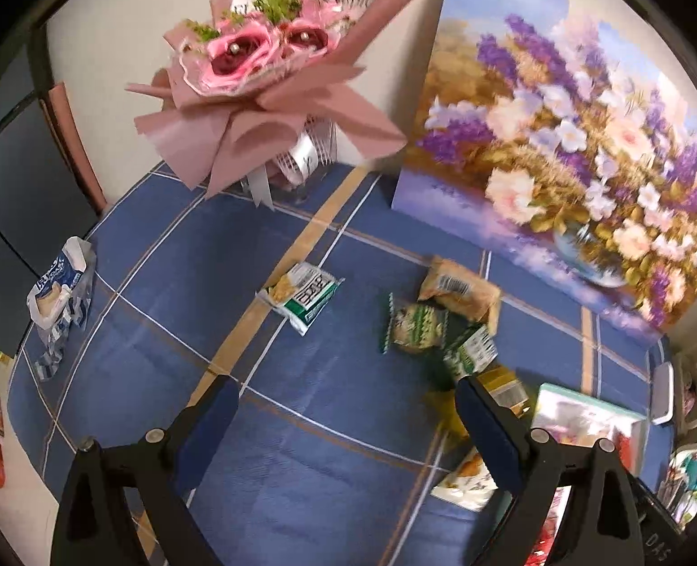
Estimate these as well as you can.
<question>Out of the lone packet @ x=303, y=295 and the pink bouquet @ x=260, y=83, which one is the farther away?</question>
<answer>the lone packet</answer>
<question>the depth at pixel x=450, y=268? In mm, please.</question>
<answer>roughly 295 mm</answer>
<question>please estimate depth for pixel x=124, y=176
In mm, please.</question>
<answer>roughly 606 mm</answer>
